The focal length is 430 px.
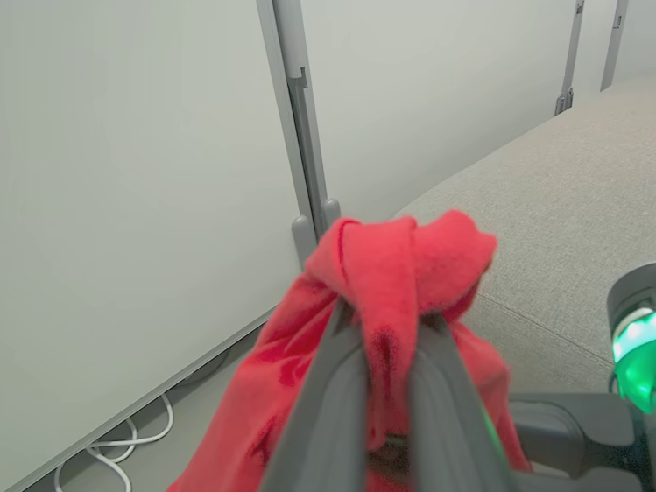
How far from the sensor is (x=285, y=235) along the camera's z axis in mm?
842

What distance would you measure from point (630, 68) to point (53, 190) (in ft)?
4.821

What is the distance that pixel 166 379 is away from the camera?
779mm

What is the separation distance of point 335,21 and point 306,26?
0.059 meters

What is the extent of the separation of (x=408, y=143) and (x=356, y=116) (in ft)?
0.603

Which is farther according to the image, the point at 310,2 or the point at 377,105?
the point at 377,105

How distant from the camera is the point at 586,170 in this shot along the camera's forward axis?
56.5cm

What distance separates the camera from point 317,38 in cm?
72.3

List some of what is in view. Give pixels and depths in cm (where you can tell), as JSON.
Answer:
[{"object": "seat", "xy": [625, 180], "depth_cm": 52.5}, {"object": "looped white cable", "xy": [98, 479]}]

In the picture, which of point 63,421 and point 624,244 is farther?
point 63,421

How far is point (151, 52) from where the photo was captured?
1.904 ft

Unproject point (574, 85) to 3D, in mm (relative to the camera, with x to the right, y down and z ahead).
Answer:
(867, -569, 1371)

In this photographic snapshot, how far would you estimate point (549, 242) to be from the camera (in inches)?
18.10

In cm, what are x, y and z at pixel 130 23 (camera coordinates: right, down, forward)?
(-23.9, -27.4, 55.3)

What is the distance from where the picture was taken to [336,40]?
0.746 m

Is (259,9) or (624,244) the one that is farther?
(259,9)

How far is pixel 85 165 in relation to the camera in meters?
0.582

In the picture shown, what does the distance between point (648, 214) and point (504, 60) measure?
799 mm
